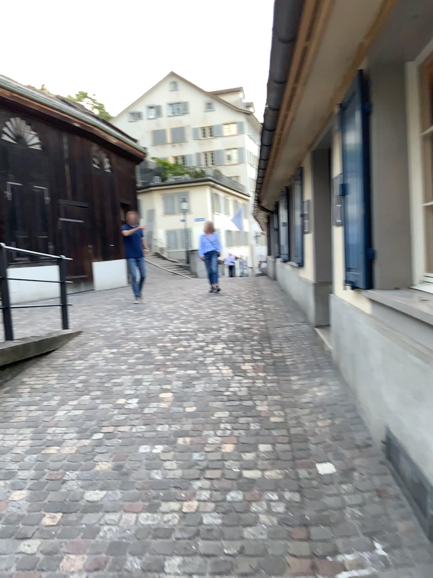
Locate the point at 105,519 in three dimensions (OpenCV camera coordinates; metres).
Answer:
(-0.52, 1.12, 2.28)

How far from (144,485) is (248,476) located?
0.55 m

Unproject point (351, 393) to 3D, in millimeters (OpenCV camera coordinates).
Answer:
(948, 766, 3355)

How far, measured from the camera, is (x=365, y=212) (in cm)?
281

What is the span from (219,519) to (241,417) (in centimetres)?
111

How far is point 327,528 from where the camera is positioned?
2.13 m

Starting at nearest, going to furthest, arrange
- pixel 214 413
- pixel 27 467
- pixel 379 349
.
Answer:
1. pixel 379 349
2. pixel 27 467
3. pixel 214 413

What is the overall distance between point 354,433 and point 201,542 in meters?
1.24

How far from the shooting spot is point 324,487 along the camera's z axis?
2.43 m

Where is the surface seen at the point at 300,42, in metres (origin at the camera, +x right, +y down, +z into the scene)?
(0.50, -1.41, 2.84)

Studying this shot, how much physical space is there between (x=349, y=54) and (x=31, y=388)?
3.50m

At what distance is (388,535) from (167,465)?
1232 millimetres

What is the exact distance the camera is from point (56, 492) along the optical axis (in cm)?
253

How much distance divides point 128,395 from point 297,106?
2664mm

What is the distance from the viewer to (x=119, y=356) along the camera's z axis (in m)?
4.93

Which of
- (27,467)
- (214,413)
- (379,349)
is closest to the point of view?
(379,349)

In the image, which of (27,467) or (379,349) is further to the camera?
(27,467)

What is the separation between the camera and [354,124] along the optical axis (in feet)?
9.30

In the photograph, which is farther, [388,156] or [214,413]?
[214,413]

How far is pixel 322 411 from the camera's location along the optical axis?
3301mm

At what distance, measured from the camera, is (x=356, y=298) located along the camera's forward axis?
293cm

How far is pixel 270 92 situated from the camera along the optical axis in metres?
3.88
